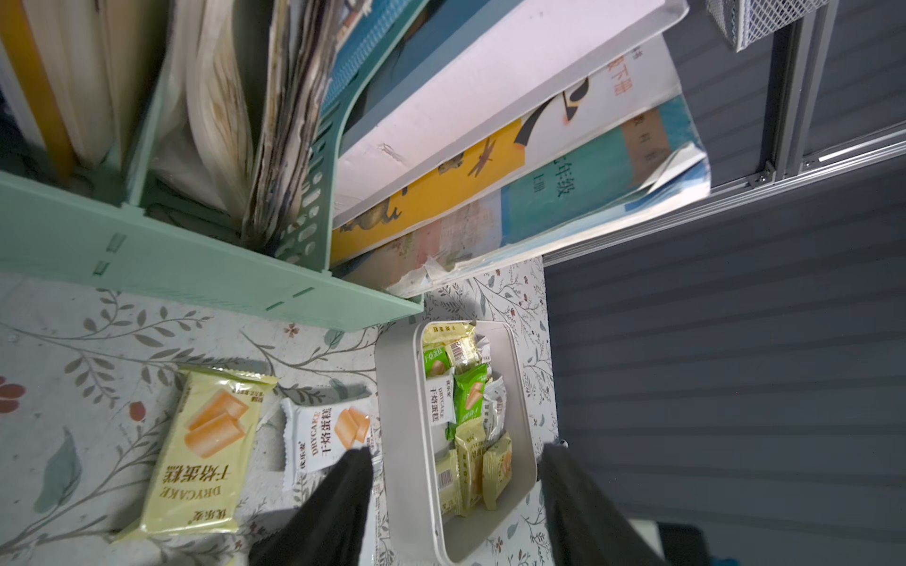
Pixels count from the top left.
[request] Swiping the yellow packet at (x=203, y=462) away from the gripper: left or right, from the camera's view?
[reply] Left.
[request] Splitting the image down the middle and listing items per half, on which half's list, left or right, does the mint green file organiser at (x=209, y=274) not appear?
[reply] Right.
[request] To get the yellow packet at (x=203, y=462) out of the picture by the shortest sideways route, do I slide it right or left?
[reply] Left.
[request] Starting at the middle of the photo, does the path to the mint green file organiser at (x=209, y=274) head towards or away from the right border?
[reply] Away from.
